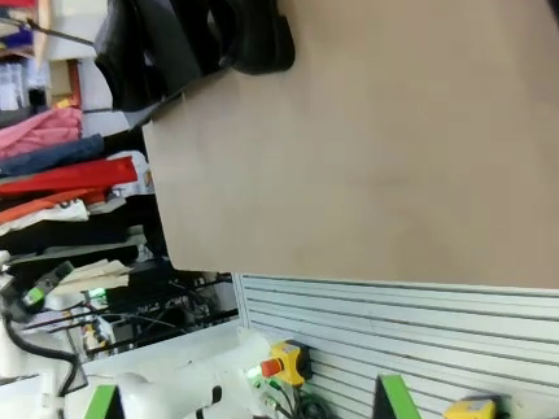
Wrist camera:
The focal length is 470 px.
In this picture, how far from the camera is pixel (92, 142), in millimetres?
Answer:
2136 millimetres.
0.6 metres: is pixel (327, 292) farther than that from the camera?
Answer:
Yes.
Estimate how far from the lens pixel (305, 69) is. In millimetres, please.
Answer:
623 millimetres.
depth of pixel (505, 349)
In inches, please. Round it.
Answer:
22 inches.
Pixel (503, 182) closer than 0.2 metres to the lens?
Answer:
No.
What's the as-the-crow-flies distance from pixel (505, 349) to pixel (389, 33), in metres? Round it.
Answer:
0.43 metres.
